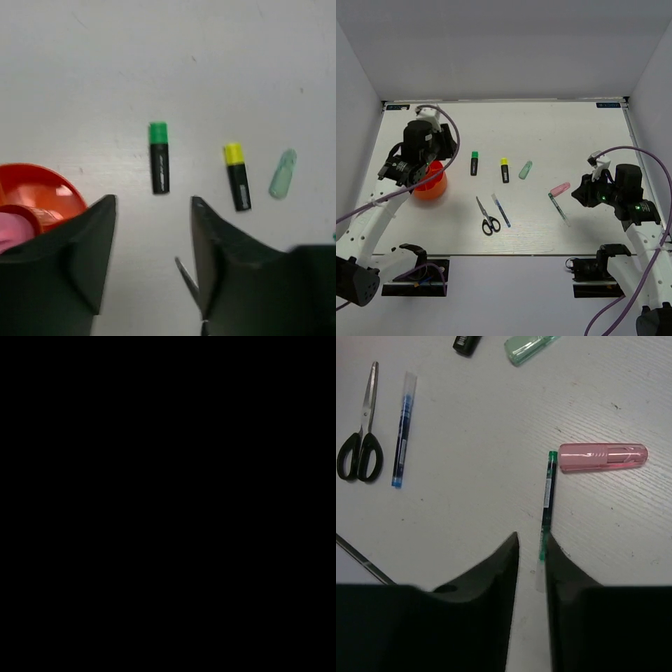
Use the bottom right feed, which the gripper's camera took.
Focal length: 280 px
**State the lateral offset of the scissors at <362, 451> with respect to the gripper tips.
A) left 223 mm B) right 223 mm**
A)

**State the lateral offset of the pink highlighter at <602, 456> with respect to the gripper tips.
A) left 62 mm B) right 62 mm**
B)

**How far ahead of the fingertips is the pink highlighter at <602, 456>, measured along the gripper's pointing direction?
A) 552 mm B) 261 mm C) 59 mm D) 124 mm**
D)

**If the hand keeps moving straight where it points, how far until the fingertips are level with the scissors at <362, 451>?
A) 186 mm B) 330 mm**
A)

